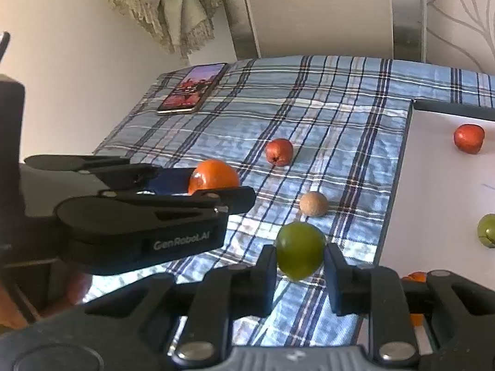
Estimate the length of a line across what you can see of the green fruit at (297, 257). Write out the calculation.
Physical size ≈ 2.6 cm
Opposite edges: (294, 281), (303, 222)
Size in the image = √((303 − 294)² + (281 − 222)²) = 60 px
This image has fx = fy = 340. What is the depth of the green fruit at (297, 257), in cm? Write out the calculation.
Depth = focal length × physical size ÷ size in the image = 340 × 2.6 ÷ 60 = 14.7 cm
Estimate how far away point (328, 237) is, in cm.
29.8
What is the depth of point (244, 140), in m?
0.43
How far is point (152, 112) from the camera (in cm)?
53.8
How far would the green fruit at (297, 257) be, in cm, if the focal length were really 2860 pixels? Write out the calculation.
Depth = focal length × physical size ÷ size in the image = 2860 × 2.6 ÷ 60 = 123.9 cm
